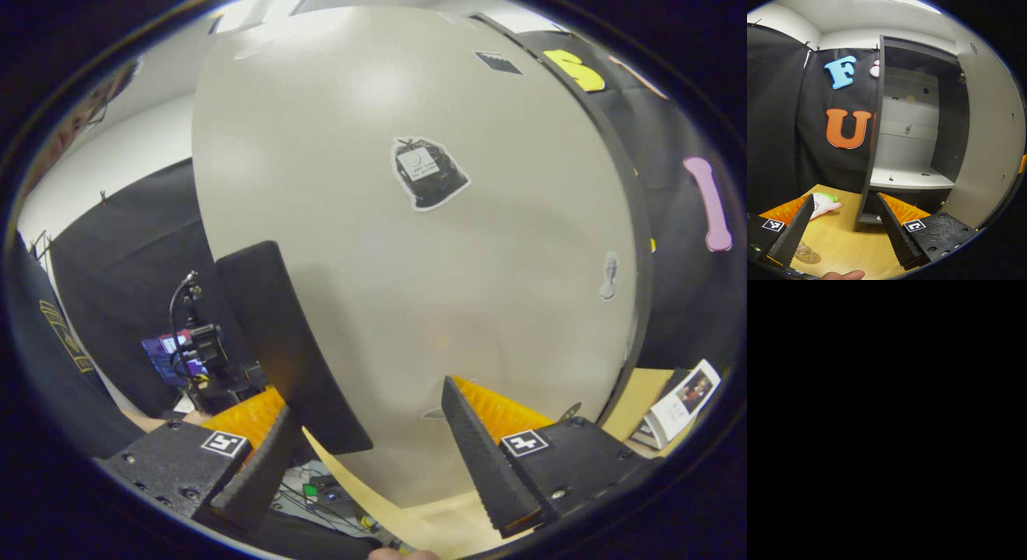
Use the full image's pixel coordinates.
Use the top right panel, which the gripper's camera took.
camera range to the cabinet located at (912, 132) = 0.65 meters
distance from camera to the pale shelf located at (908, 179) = 0.43 meters
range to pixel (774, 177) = 0.60 meters
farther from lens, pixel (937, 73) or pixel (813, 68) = pixel (813, 68)
